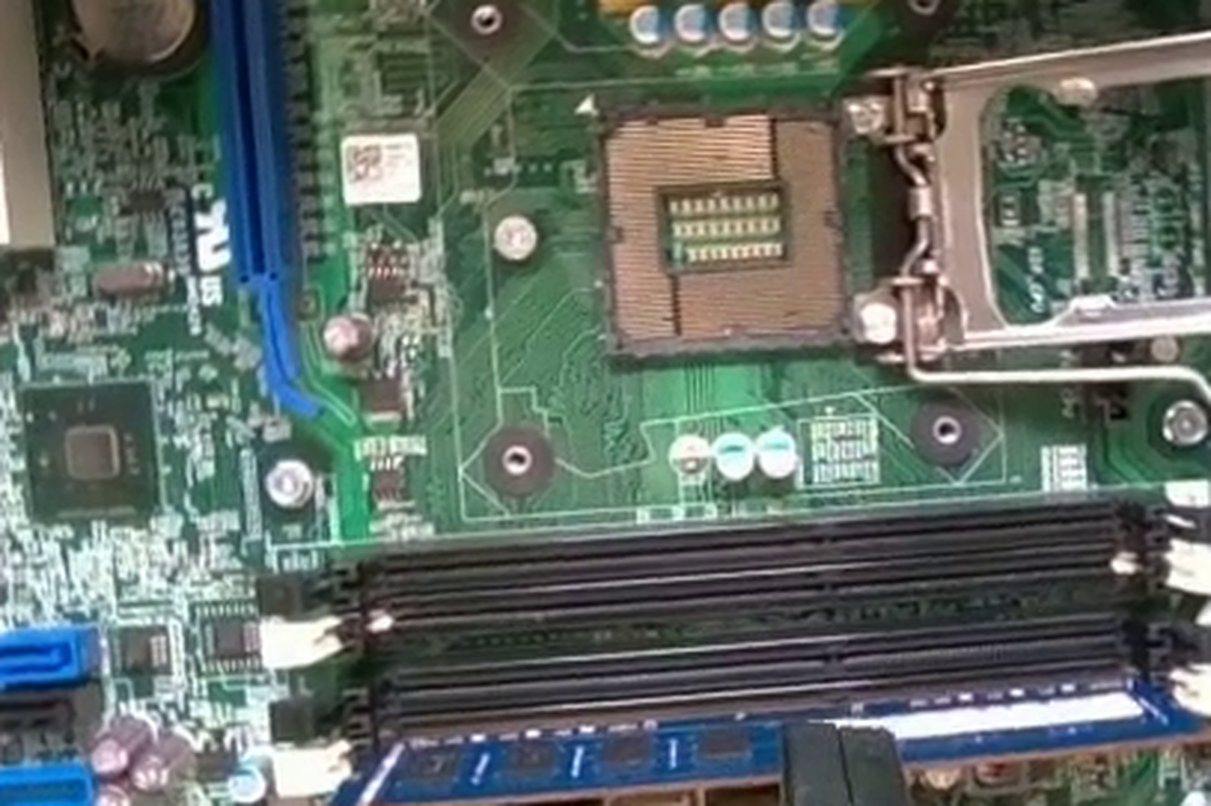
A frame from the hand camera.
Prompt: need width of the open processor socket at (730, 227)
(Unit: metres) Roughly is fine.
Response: around 0.04 metres

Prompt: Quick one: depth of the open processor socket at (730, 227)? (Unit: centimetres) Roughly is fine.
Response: around 20 centimetres

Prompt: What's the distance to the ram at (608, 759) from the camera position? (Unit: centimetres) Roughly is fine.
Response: around 19 centimetres

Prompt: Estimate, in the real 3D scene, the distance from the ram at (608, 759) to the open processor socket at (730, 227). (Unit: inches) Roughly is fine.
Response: around 4 inches

